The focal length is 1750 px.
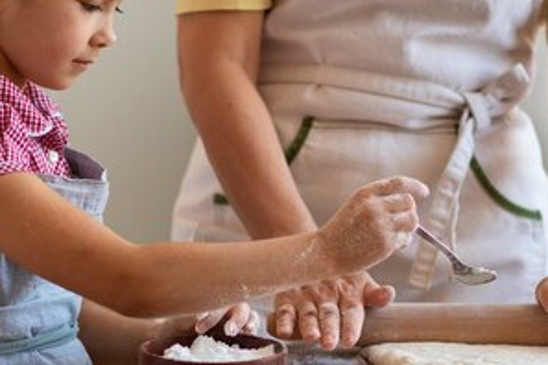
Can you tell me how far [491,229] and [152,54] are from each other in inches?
78.3

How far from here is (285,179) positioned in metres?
1.95

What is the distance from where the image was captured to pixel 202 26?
2.02 m

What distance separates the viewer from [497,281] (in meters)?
2.11

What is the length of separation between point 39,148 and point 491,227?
65 cm

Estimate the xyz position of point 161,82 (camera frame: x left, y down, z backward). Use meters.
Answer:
(0.26, -0.23, -4.02)

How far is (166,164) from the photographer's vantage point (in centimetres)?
411

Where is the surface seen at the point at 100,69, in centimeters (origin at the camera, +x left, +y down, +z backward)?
(39, -25, -391)

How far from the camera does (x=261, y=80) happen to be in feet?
6.89

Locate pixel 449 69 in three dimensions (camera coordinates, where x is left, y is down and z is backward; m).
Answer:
(-0.21, -0.13, -2.07)

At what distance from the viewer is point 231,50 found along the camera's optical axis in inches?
79.2

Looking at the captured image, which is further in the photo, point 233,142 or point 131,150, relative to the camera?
point 131,150

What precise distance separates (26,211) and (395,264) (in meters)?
0.65

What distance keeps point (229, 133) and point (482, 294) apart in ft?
1.25

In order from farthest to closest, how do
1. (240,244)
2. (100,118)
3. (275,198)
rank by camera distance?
(100,118) → (275,198) → (240,244)

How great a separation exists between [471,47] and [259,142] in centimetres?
30

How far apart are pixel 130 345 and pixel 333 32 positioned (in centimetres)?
47

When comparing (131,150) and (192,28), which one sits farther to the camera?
(131,150)

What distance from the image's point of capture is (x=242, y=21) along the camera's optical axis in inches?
79.3

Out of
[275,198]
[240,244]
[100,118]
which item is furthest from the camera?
[100,118]

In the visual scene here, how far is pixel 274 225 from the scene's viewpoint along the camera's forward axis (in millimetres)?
1915

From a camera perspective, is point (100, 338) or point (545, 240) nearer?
point (100, 338)

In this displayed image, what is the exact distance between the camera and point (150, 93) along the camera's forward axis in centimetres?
401
